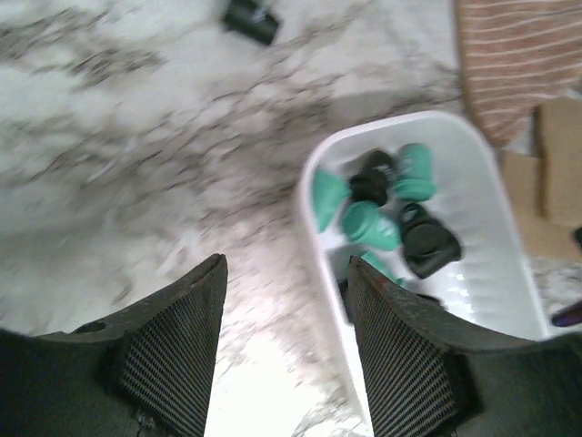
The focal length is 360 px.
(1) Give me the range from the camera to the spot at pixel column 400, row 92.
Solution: 33.8 centimetres.
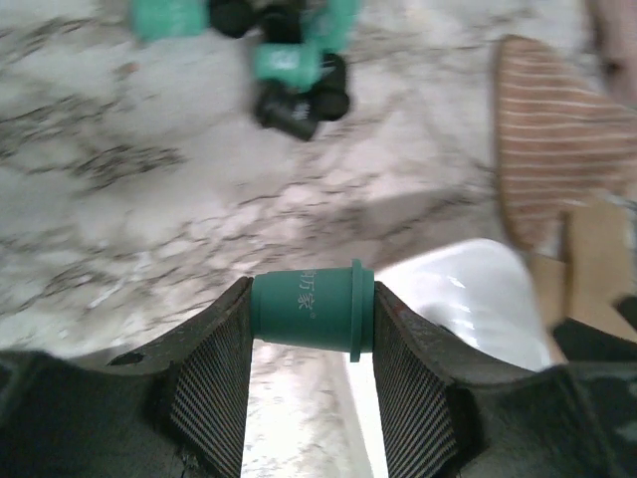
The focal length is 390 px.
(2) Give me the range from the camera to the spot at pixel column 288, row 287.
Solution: 13.3 centimetres.
